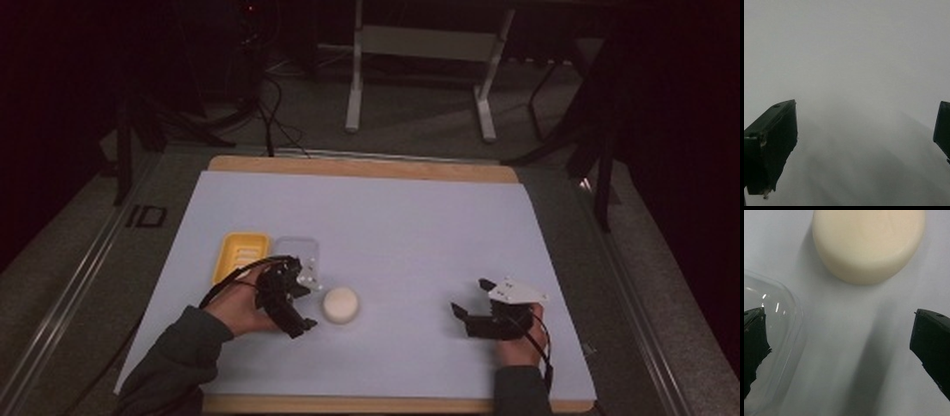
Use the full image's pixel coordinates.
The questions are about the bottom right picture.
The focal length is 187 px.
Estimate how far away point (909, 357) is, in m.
0.13
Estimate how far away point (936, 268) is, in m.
0.13
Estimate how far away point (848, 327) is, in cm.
13.4
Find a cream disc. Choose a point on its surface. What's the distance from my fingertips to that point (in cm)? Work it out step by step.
Where the fingertips would meet: at (838, 325), depth ≈ 11.4 cm
Cream disc: at (868, 239), depth ≈ 9.9 cm
Forward = object depth - fingertip depth = 9.9 - 11.4 = -1.5 cm
Right of the fingertips ≈ 1.5 cm
Down from the fingertips ≈ -4.7 cm
Distance = sqrt(forward^2 + right^2 + down^2) = sqrt((-1.5)^2 + 1.5^2 + (-4.7)^2) = 5.2 cm
